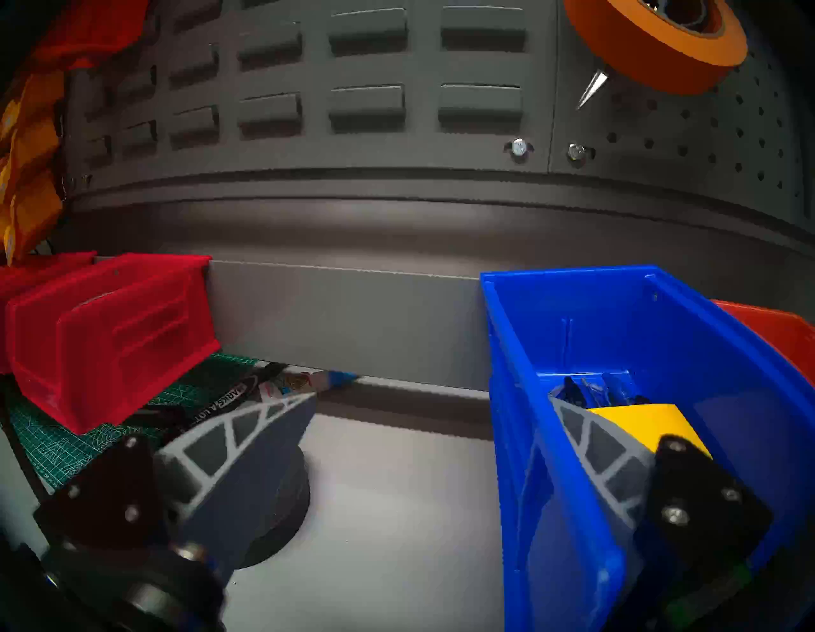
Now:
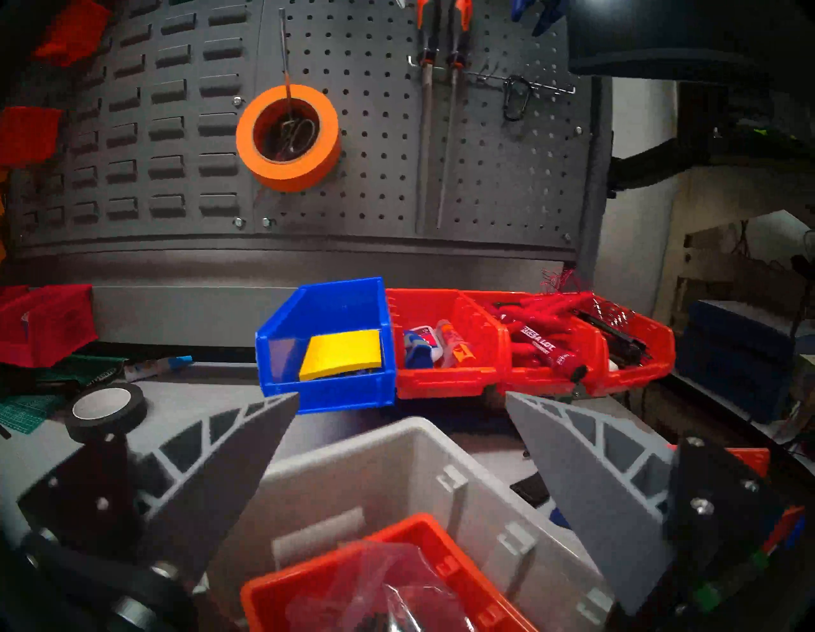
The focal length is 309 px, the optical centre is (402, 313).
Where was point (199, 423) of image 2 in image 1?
on the gripper
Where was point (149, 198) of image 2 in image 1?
[328, 93]
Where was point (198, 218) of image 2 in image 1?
[432, 134]
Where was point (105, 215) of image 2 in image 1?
[234, 129]
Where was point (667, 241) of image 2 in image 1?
out of view
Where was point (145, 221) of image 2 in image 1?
[315, 139]
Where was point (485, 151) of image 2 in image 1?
out of view
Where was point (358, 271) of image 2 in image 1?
[645, 258]
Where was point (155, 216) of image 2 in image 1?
[338, 129]
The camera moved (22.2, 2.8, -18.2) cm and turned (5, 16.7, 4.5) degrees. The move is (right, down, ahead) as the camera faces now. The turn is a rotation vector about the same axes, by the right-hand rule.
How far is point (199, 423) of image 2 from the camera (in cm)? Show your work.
Match in image 1: it moves with the camera, so can't triangulate
Depth by eye ≈ 7.3 cm
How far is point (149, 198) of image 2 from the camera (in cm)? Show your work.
Match in image 1: (328, 93)
Lens distortion: too large to triangulate
Depth by eye ≈ 36.2 cm
